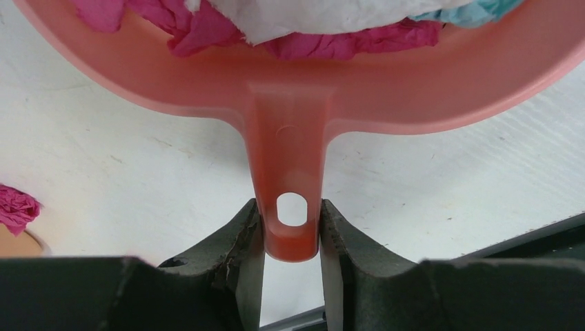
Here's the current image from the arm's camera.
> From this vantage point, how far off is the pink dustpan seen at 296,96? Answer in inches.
3.8
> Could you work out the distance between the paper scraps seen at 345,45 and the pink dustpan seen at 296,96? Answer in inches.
0.9
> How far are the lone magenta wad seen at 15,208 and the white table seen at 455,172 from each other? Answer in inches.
12.5
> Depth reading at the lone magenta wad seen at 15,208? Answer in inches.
9.3
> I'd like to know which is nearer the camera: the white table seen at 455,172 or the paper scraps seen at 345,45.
paper scraps
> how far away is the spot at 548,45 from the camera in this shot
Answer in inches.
3.0
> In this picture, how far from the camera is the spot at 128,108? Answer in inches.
5.6
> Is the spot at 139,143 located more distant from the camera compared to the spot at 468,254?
no
